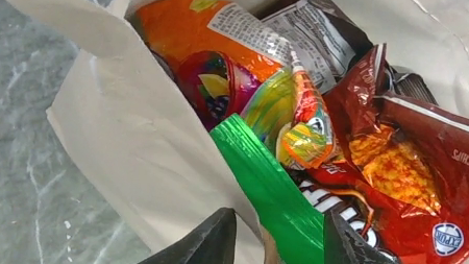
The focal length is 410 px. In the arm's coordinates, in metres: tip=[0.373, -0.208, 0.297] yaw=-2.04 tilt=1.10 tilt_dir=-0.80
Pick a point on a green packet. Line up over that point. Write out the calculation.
Green packet: at (287, 213)
Spot straight below the gripper: (274, 220)
Error right in the picture ≈ 0.004 m
Error up in the picture ≈ 0.002 m
Picture right, in the arm's axes = (cos(yaw), sin(yaw)) = (cos(-2.04), sin(-2.04)) = (-0.452, -0.892)
Picture up, in the arm's axes = (-sin(yaw), cos(yaw)) = (0.892, -0.452)
Move = error right × picture right + error up × picture up = 0.004 × (-0.452, -0.892) + 0.002 × (0.892, -0.452) = (0.000, -0.004) m
Goal = tip + move = (0.373, -0.208) + (0.000, -0.004) = (0.373, -0.212) m
Distance to move = √(0.000² + (-0.004)²) = 0.004 m
Lined up before the move (within 0.02 m)? 0.004 < 0.02, so yes
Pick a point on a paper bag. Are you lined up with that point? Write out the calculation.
Paper bag: at (124, 123)
Spot straight below the gripper: (274, 220)
Error right in the picture ≈ -0.054 m
Error up in the picture ≈ 0.040 m
Picture right, in the arm's axes = (cos(yaw), sin(yaw)) = (cos(-2.04), sin(-2.04)) = (-0.452, -0.892)
Picture up, in the arm's axes = (-sin(yaw), cos(yaw)) = (0.892, -0.452)
Move = error right × picture right + error up × picture up = -0.054 × (-0.452, -0.892) + 0.040 × (0.892, -0.452) = (0.060, 0.030) m
Goal = tip + move = (0.373, -0.208) + (0.060, 0.030) = (0.433, -0.178) m
Distance to move = √(0.060² + 0.030²) = 0.067 m
Lined up (within 0.02 m)? 0.067 ≥ 0.02, so no
